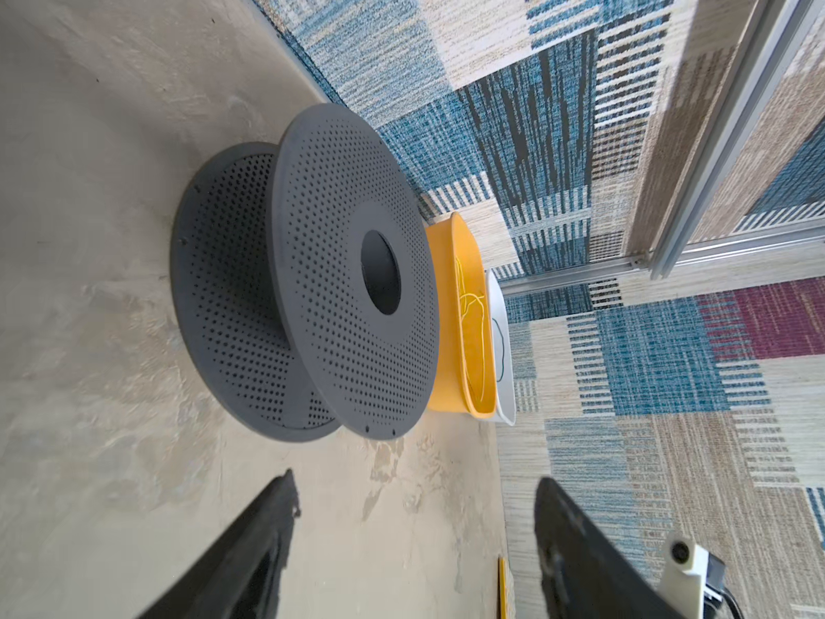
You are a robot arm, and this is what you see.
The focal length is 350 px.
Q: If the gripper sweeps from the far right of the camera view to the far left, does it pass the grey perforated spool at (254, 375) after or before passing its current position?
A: After
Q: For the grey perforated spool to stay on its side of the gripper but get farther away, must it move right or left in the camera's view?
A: Left
